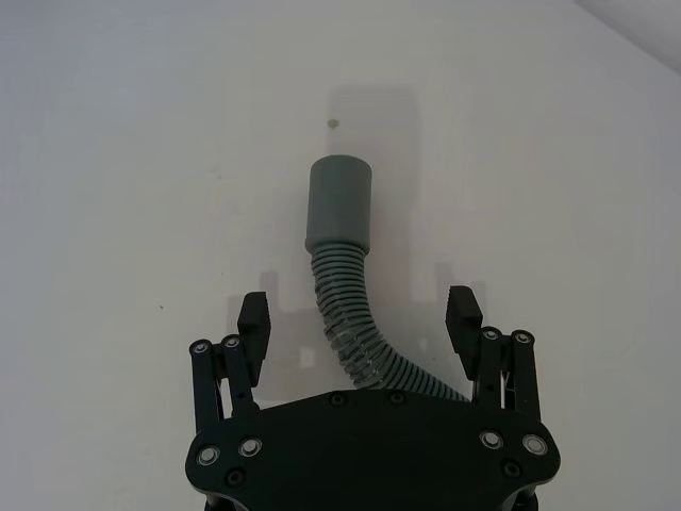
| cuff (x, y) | <337, 204> |
